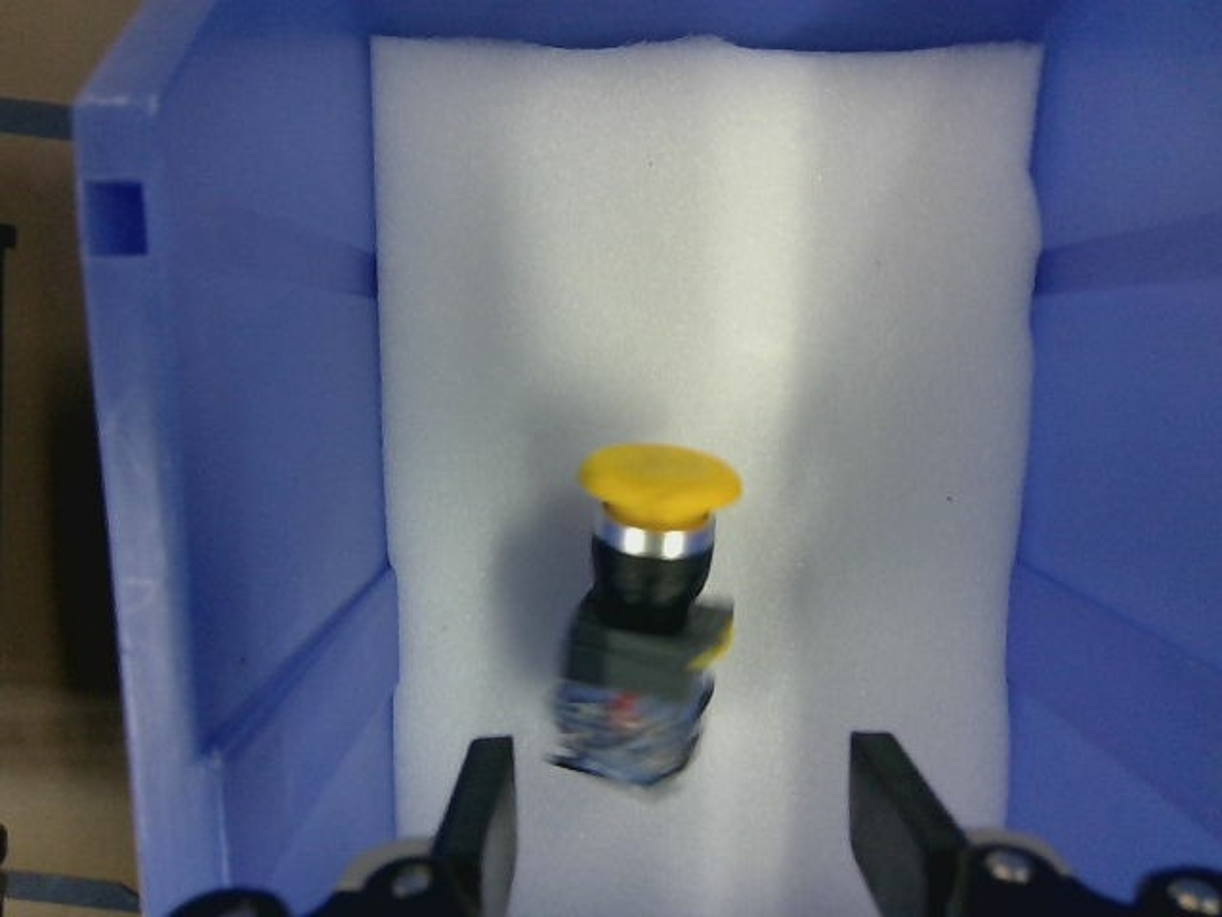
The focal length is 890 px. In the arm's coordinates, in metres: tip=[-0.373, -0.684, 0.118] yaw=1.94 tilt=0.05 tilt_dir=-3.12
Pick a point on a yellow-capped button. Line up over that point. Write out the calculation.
Yellow-capped button: pixel (659, 488)
Where the gripper would land: (661, 690)
Error right in the image ≈ 0.000 m
Error up in the image ≈ 0.048 m
Image right, in the arm's axes = (cos(yaw), sin(yaw)) = (cos(1.94), sin(1.94)) = (-0.361, 0.933)
Image up, in the arm's axes = (-sin(yaw), cos(yaw)) = (-0.933, -0.361)
Move = error right · image right + error up · image up = 0.000 · (-0.361, 0.933) + 0.048 · (-0.933, -0.361) = (-0.045, -0.017) m
Goal = tip + move = (-0.373, -0.684) + (-0.045, -0.017) = (-0.418, -0.701) m
Distance to move = √((-0.045)² + (-0.017)²) = 0.048 m
Lined up before the move (within 0.02 m)? 0.048 ≥ 0.02, so no
